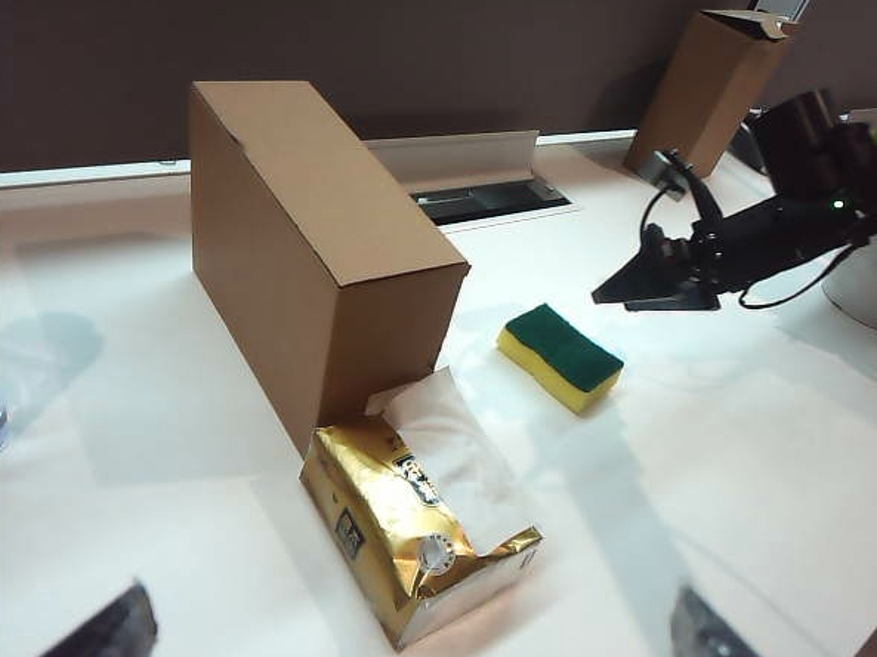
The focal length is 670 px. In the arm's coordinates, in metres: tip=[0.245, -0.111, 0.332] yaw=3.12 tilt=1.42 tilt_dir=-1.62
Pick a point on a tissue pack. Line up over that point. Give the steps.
Tissue pack: at (416, 526)
Going straight down, the gripper lands: below the image
Offset right in the image ≈ 0.026 m
Offset up in the image ≈ 0.198 m
Image right, in the arm's axes = (cos(yaw), sin(yaw)) = (cos(3.12), sin(3.12)) = (-1.000, 0.022)
Image up, in the arm's axes = (-sin(yaw), cos(yaw)) = (-0.022, -1.000)
Move = offset right × image right + offset up × image up = 0.026 × (-1.000, 0.022) + 0.198 × (-0.022, -1.000) = (-0.030, -0.197) m
Target = tip + move = (0.245, -0.111) + (-0.030, -0.197) = (0.215, -0.308) m
Distance to move = √((-0.030)² + (-0.197)²) = 0.199 m
Lined up to begin with (within 0.02 m)? 0.199 ≥ 0.02, so no
